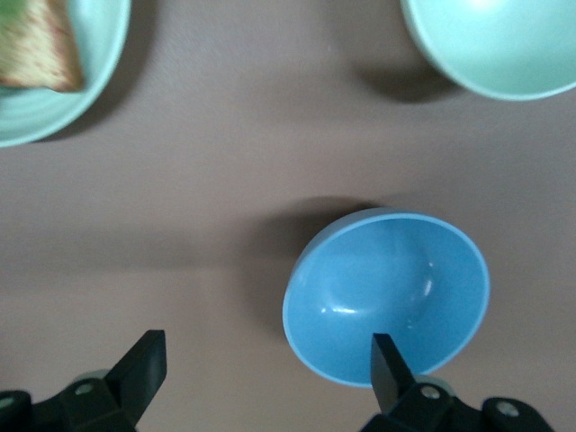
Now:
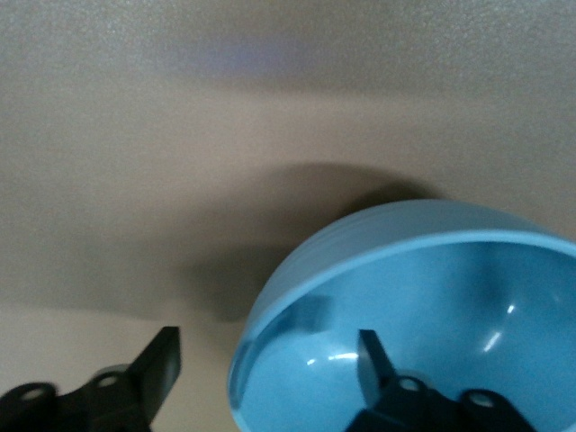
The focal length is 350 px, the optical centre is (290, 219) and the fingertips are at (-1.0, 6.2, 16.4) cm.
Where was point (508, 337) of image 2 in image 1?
[436, 281]
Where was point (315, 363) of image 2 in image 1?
[325, 311]
